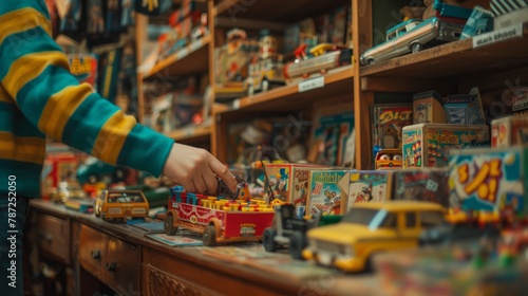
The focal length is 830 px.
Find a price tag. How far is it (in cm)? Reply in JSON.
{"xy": [497, 35], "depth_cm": 147.3}
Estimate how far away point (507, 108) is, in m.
1.792
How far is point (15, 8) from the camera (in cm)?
155.2
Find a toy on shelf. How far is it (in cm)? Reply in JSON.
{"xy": [371, 233], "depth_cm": 127.1}
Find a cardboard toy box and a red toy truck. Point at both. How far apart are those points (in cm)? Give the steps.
Cardboard toy box: at (439, 142), depth ≈ 166.1 cm
Red toy truck: at (218, 216), depth ≈ 157.9 cm
Gap across the image ≈ 46.3 cm
Depth gap = 166.1 - 157.9 = 8.2 cm
Straight-line distance = √(gap across the image² + depth gap²) = √(46.3² + 8.2²) = 47.0 cm
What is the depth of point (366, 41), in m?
1.892
